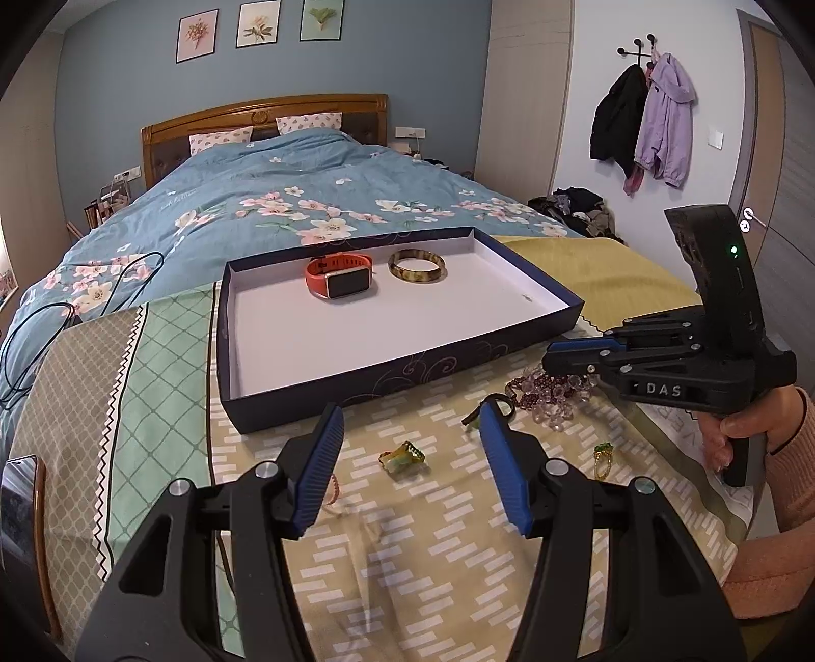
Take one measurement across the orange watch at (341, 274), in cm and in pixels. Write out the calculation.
Physical size ≈ 6.2 cm
Edge pixels: (306, 282), (371, 268)
Apparent size = sqrt((371 - 306)^2 + (282 - 268)^2) = 66 px
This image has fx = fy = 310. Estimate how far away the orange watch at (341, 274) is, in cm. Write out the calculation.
Depth = focal length * physical size / apparent size = 310 * 6.2 / 66 = 29.1 cm
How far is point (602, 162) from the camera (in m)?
1.40
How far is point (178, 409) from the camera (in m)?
0.17
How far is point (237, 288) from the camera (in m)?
0.28
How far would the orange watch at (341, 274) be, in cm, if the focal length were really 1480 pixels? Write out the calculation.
Depth = focal length * physical size / apparent size = 1480 * 6.2 / 66 = 139.0 cm
